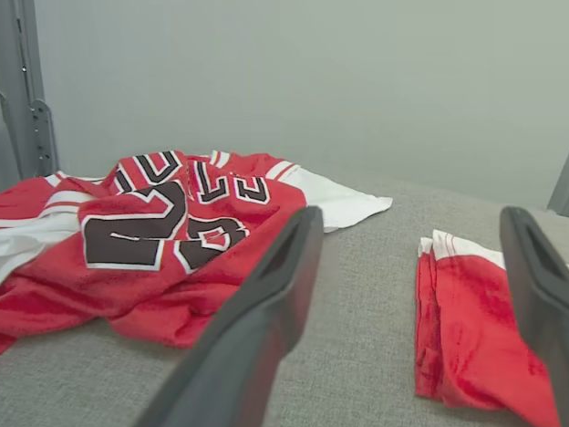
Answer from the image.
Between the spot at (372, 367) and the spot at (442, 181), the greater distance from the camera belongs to the spot at (442, 181).
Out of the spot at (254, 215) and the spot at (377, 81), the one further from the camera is the spot at (377, 81).
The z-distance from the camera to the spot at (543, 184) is 73.1 centimetres.
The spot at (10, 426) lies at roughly 24.5 centimetres from the camera.
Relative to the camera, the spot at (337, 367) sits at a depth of 26.7 centimetres.
